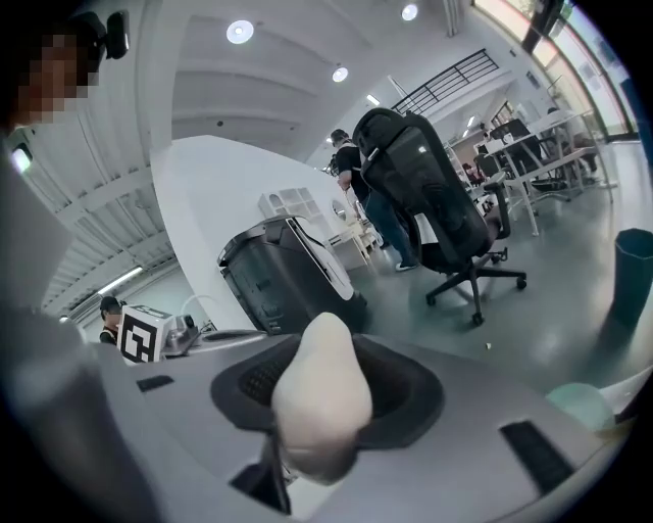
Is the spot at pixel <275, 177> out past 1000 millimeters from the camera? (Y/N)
Y.
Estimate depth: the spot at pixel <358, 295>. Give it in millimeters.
Approximately 1261 millimeters.
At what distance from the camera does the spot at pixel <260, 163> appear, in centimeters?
Approximately 252.7 centimeters.
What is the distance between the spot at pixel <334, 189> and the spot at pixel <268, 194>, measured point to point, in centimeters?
Approximately 197.6 centimeters.
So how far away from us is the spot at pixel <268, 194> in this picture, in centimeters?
Approximately 220.0 centimeters.
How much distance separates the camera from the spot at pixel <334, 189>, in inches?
Approximately 144.6 inches.
